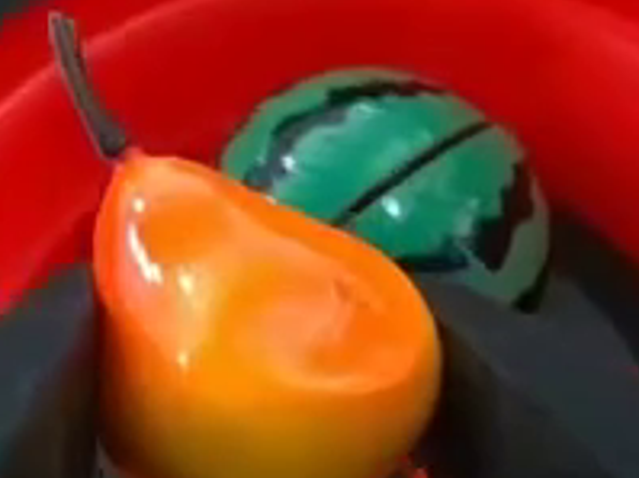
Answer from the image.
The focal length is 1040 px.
* **the orange-yellow toy pear located at <261, 341> depth value:** 8.7 centimetres
* **the surface at <586, 267> depth value:** 21.5 centimetres
* **the green striped melon-like fruit located at <390, 174> depth value:** 17.2 centimetres
* **the surface at <290, 136> depth value:** 17.8 centimetres
* **the surface at <332, 174> depth value:** 17.2 centimetres
* **the surface at <325, 174> depth value:** 17.2 centimetres
* **the surface at <300, 348> depth (from camera):** 8.8 centimetres
* **farther of the surface at <415, 389> and the surface at <319, 210>:** the surface at <319, 210>
